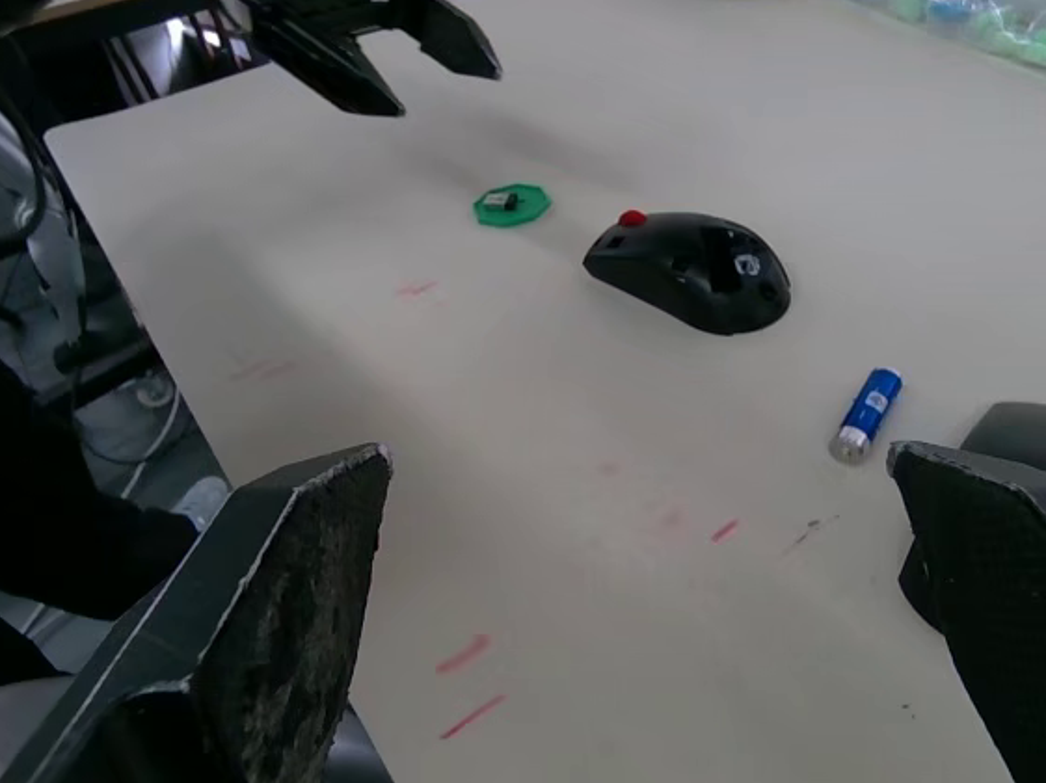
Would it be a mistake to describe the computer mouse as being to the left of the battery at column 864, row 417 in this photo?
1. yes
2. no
2
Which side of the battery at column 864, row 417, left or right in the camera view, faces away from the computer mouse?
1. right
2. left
1
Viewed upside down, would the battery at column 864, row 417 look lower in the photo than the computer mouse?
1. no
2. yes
1
